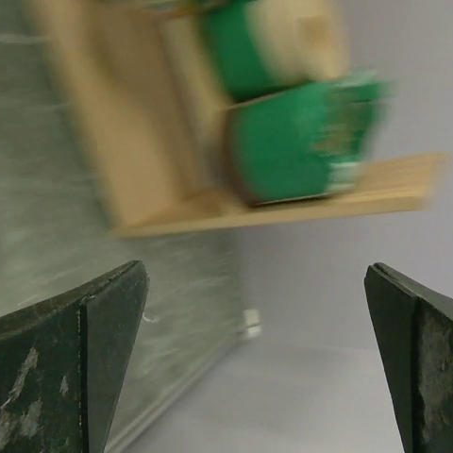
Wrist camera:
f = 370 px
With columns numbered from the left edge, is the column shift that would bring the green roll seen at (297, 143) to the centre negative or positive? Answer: negative
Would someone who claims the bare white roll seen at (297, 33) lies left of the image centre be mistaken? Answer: yes
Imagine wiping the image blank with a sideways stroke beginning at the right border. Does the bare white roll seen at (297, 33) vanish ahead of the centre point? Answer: yes
